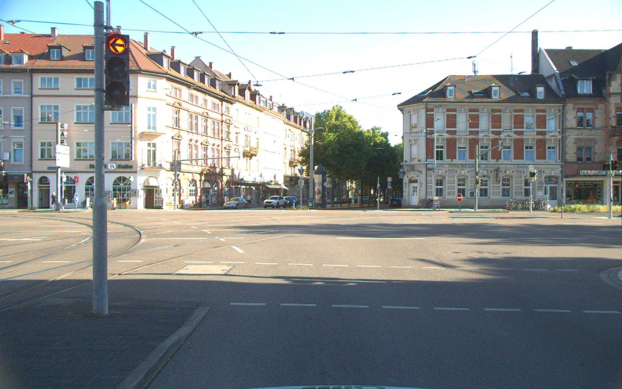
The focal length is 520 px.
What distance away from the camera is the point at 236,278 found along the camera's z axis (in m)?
8.80

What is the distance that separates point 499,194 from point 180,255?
2037 inches

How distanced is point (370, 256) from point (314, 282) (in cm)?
376

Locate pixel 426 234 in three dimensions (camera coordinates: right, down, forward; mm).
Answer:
(3911, 1454, 18474)

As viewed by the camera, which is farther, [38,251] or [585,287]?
[38,251]

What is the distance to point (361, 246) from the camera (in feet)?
47.0

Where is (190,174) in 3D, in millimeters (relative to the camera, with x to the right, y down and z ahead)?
(-15552, -2046, 65038)

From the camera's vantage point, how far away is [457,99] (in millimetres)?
57905

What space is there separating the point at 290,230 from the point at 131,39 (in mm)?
13831

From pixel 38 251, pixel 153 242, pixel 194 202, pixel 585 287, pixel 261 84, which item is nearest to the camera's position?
pixel 585 287

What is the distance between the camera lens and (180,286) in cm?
783

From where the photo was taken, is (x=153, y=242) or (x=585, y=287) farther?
(x=153, y=242)

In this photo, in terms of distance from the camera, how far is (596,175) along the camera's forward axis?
184 feet

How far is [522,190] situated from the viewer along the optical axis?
58.0 m

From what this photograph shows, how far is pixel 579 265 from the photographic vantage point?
37.6 ft

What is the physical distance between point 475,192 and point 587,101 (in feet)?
58.9

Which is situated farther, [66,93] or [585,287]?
[66,93]

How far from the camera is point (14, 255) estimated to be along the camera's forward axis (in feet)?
38.6

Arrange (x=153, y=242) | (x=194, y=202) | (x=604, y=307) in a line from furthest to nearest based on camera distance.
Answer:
(x=194, y=202), (x=153, y=242), (x=604, y=307)

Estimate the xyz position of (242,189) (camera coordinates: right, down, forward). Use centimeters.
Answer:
(-1125, -33, 7941)

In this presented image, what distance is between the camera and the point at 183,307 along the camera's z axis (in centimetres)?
661

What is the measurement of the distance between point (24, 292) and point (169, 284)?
6.73ft

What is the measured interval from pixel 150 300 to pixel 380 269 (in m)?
4.85
